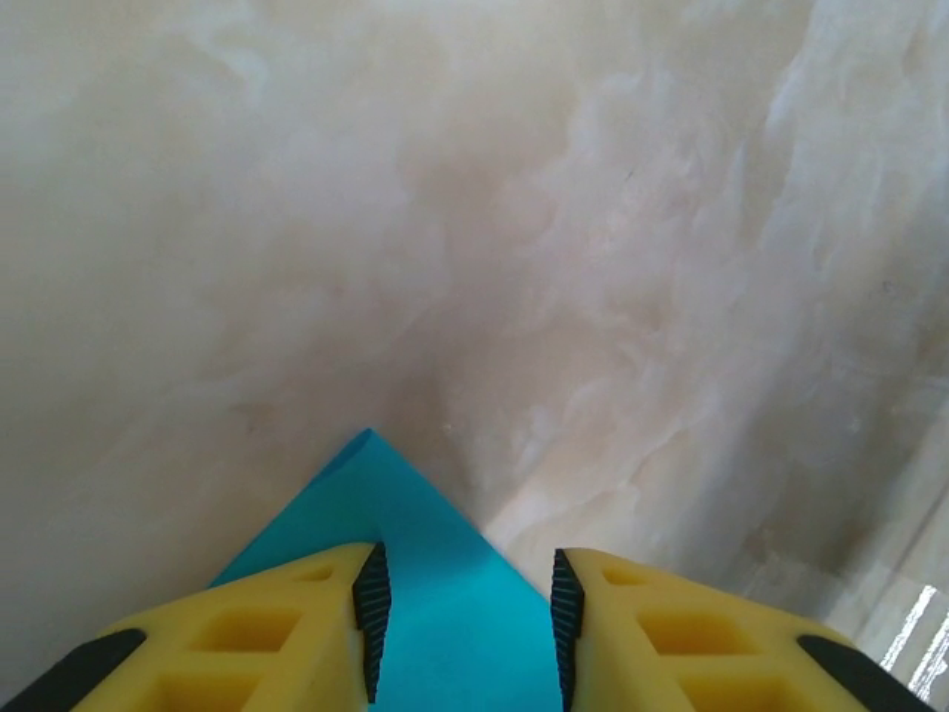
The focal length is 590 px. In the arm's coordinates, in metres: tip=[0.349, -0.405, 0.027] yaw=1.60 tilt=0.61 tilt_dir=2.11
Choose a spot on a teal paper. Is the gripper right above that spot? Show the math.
Teal paper: pixel (469, 638)
Going straight down, the gripper lands at: (450, 557)
Offset right in the picture ≈ 0.005 m
Offset up in the picture ≈ -0.017 m
Picture right, in the arm's axes = (cos(yaw), sin(yaw)) = (cos(1.60), sin(1.60)) = (-0.029, 1.000)
Picture up, in the arm's axes = (-sin(yaw), cos(yaw)) = (-1.000, -0.029)
Move = offset right × picture right + offset up × picture up = 0.005 × (-0.029, 1.000) + (-0.017) × (-1.000, -0.029) = (0.017, 0.005) m
New position = tip + move = (0.349, -0.405) + (0.017, 0.005) = (0.366, -0.400) m
Length of the move = √(0.017² + 0.005²) = 0.018 m
Lined up (within 0.02 m)? 0.018 < 0.02, so yes
